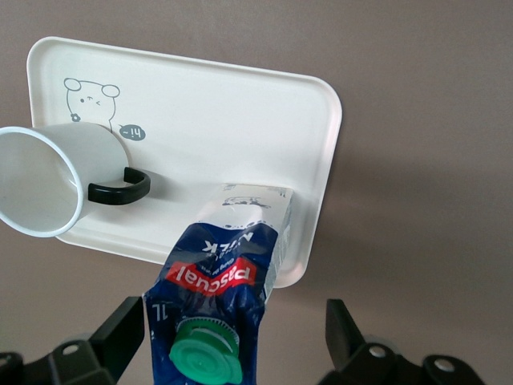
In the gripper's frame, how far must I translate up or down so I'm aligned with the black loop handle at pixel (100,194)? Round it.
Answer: up 2in
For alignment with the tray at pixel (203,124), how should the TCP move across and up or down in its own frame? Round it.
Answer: left 2in, then up 4in
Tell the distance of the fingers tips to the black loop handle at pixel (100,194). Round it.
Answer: 6in
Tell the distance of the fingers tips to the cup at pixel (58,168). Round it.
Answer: 11in
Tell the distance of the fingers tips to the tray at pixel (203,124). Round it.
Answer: 8in
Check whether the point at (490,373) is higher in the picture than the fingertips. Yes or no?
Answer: no
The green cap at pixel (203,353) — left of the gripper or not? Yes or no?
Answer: yes
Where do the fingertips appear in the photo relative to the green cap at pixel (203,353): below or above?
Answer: above
